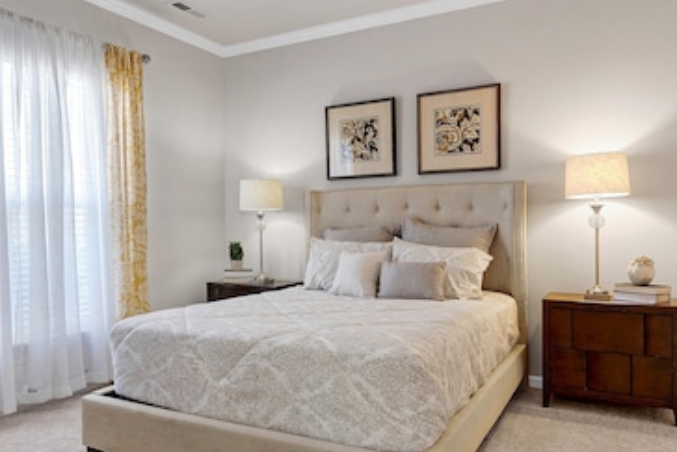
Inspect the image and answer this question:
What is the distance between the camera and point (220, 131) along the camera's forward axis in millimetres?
5016

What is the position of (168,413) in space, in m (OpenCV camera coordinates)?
(-0.74, 0.82, 2.32)

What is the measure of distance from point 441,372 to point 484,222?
1888 mm

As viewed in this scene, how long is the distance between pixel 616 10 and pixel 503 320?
214 cm

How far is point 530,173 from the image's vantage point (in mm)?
3737

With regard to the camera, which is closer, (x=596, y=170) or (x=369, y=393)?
(x=369, y=393)

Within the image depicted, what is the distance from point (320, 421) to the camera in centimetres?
201

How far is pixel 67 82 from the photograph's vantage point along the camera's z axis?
359 centimetres

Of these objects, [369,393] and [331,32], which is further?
[331,32]

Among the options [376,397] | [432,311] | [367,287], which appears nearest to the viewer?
[376,397]

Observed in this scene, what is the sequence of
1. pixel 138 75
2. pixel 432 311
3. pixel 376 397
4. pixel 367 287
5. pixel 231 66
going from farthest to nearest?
pixel 231 66, pixel 138 75, pixel 367 287, pixel 432 311, pixel 376 397

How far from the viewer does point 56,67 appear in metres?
3.47

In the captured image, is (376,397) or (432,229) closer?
(376,397)

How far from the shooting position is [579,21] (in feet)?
11.7

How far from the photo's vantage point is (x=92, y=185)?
3728 millimetres

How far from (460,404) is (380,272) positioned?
1278 millimetres

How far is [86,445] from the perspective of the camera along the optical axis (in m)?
2.54

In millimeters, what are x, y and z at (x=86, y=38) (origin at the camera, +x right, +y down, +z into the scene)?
(-1740, -1294, 3706)

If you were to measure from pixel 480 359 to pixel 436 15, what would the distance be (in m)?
2.65

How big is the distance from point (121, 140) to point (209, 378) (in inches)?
91.1

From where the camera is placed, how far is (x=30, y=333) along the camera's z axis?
10.7 feet

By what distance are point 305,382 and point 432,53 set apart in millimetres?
2906

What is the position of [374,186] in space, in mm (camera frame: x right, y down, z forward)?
(290, -311, 4307)
